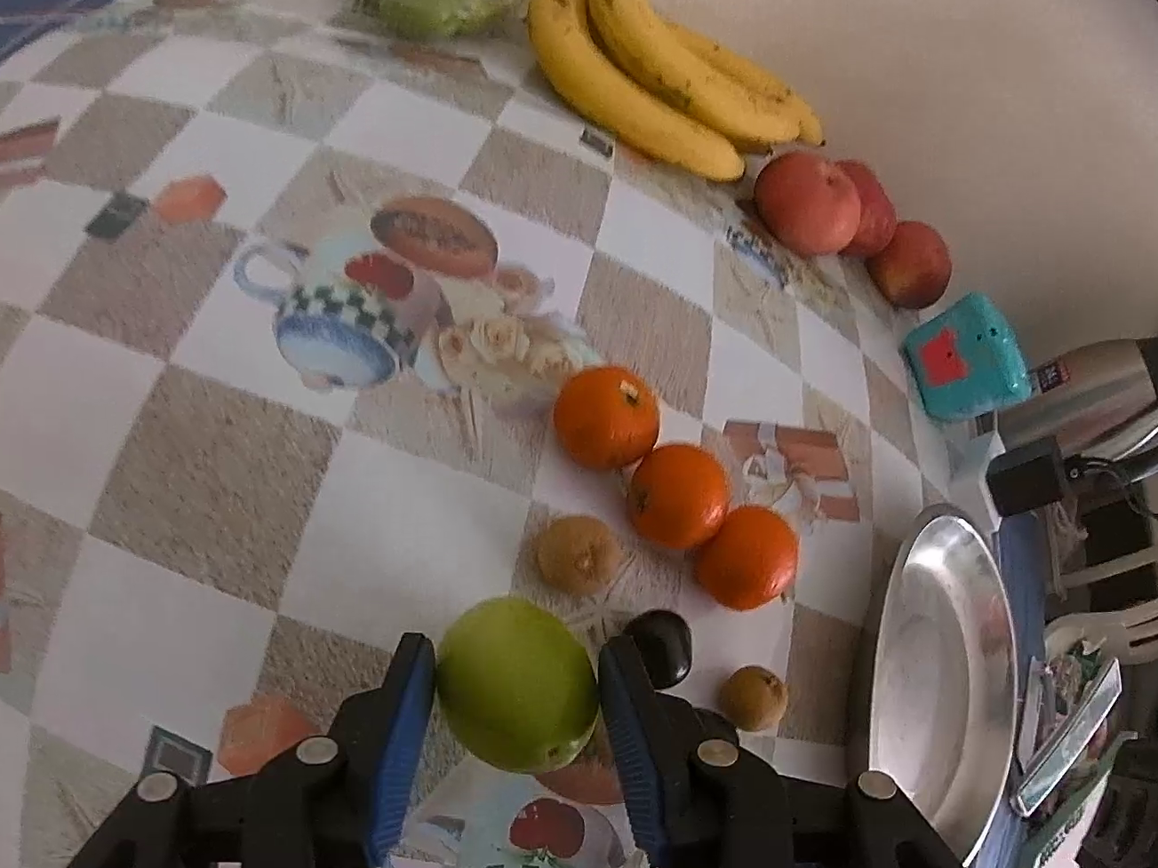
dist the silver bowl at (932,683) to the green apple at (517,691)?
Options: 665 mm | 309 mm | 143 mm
309 mm

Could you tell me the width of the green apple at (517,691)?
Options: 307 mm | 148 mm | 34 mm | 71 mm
34 mm

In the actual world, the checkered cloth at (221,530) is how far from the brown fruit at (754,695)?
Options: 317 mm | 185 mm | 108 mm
185 mm

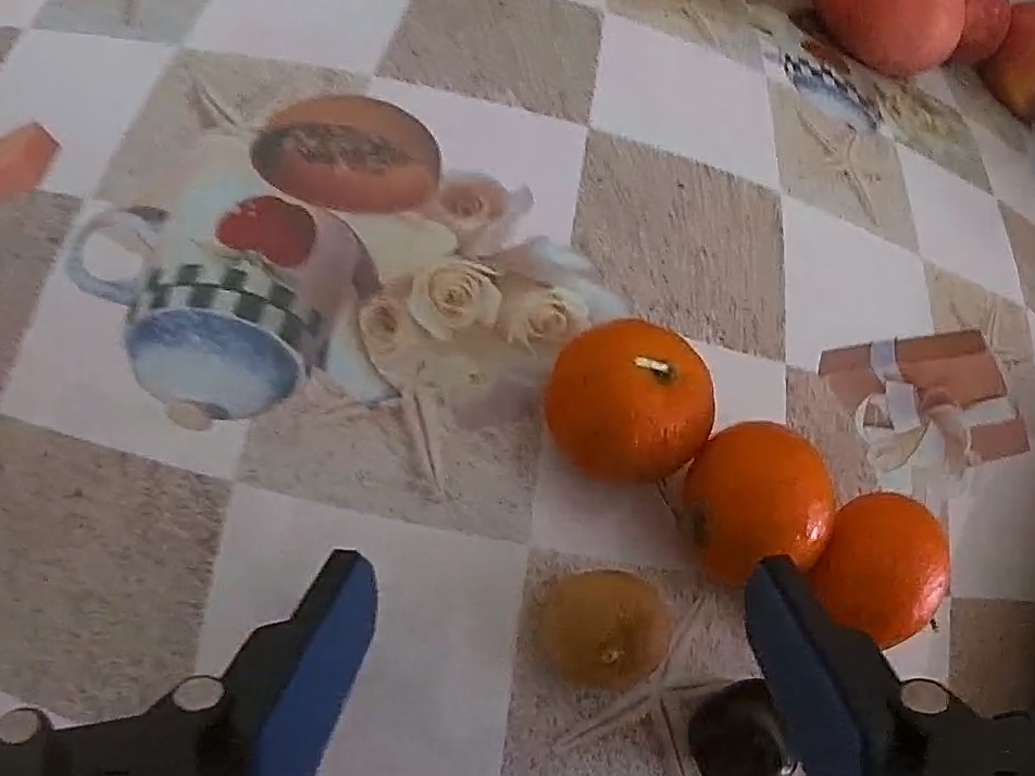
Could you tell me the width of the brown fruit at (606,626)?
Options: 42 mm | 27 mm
27 mm

